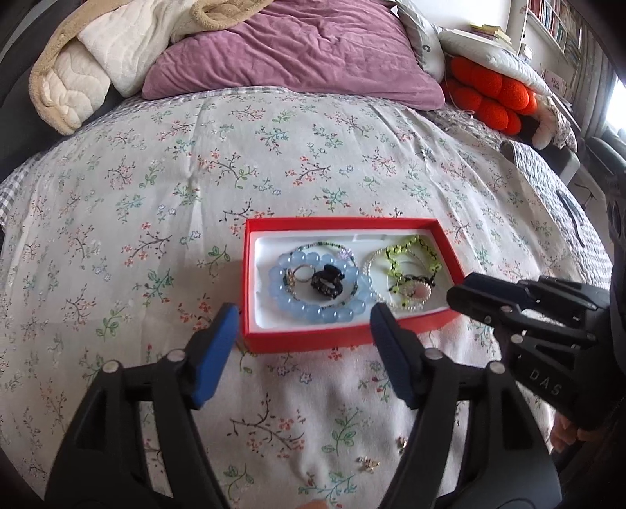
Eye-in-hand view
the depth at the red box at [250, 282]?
6.5 in

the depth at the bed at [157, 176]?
10.5 in

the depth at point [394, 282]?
7.4 in

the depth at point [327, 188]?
11.2 in

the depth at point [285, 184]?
11.1 in

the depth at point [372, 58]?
18.3 in

